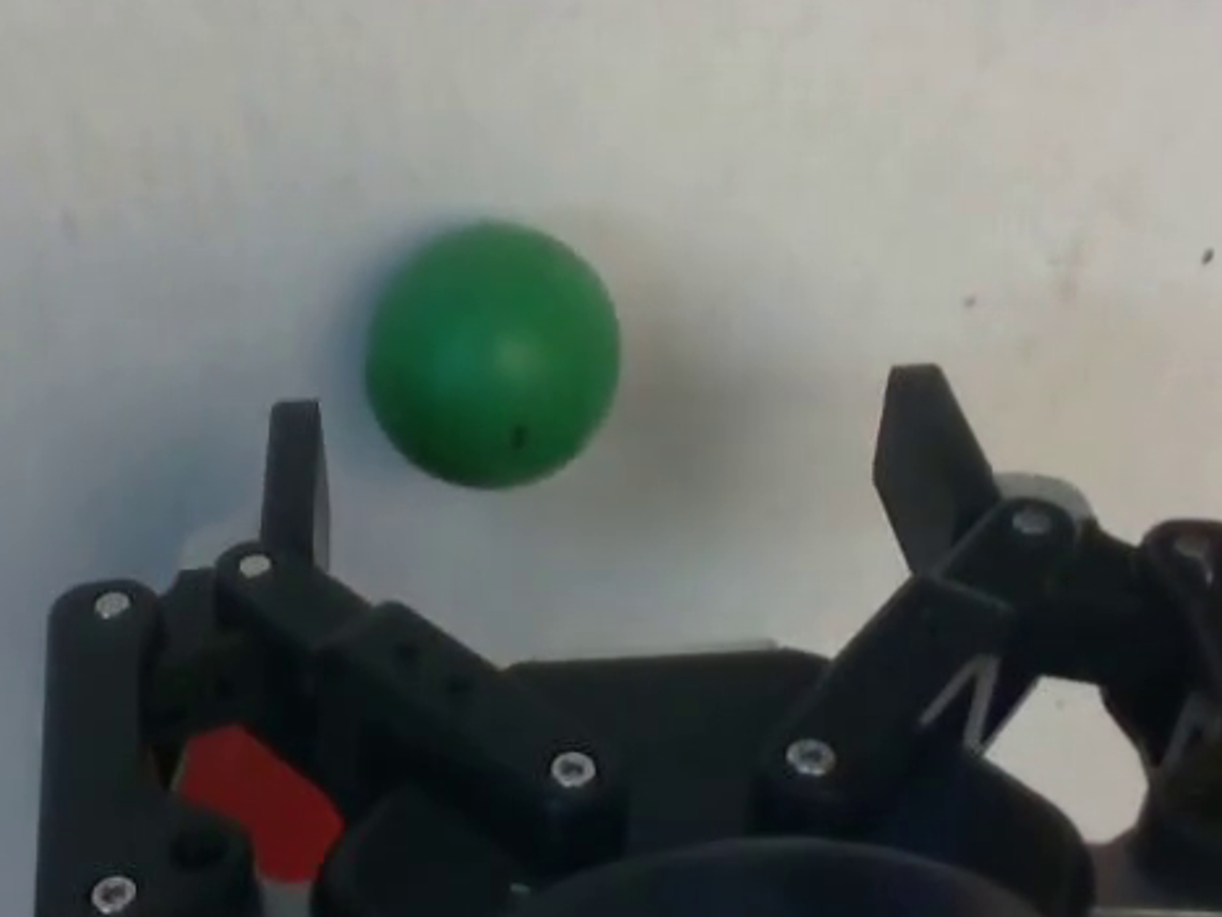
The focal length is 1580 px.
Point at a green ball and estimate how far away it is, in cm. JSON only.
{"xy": [492, 351], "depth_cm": 25.2}
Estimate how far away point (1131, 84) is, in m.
0.265
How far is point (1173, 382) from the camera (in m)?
0.300
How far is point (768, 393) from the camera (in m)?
0.300
